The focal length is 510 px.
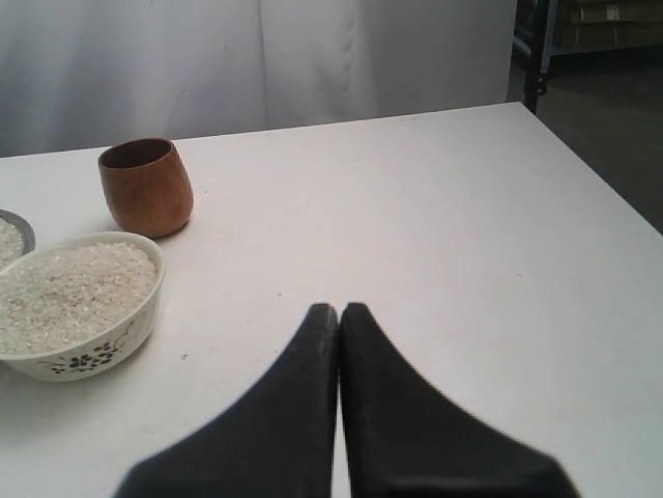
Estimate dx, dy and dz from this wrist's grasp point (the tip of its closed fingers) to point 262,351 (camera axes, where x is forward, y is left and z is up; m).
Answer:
(0.230, 0.048, -0.050)

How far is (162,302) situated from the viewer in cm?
39.9

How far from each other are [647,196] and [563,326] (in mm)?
1547

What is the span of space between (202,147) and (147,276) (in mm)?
319

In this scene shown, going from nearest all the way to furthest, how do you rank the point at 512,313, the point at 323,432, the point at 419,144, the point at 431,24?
the point at 323,432, the point at 512,313, the point at 419,144, the point at 431,24

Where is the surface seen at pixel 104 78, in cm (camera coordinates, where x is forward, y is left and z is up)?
(83.4, 36.7, 24.2)

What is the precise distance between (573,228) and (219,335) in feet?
1.00

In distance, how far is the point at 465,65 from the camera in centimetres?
86.7

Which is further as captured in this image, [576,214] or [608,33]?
[608,33]

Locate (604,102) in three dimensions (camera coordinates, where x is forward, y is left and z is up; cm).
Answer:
(226.4, -120.0, 55.2)

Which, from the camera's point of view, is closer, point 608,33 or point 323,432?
point 323,432

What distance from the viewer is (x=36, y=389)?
1.104ft

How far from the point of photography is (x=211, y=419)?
1.009ft

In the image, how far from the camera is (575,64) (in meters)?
2.68

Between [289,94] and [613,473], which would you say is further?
[289,94]

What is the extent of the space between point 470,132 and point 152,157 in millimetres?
364

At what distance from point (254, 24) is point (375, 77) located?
0.696 feet

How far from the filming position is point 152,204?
440 mm

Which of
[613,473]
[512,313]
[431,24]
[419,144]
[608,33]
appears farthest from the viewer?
[608,33]

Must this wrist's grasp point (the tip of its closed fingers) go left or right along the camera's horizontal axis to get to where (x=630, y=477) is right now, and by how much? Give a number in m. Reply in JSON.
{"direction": "right", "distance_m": 0.150}

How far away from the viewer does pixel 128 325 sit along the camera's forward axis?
1.035 feet

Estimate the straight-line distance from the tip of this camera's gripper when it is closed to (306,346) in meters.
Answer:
0.03

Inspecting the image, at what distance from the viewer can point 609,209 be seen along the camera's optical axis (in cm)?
45.9

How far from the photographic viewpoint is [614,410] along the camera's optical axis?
0.29m

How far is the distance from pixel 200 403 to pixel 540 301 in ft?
0.80

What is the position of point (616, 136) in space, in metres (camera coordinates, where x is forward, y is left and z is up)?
(1.996, -1.106, 0.354)

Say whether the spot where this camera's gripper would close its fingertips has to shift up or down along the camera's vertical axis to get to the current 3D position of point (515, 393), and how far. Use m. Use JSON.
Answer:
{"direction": "down", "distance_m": 0.065}
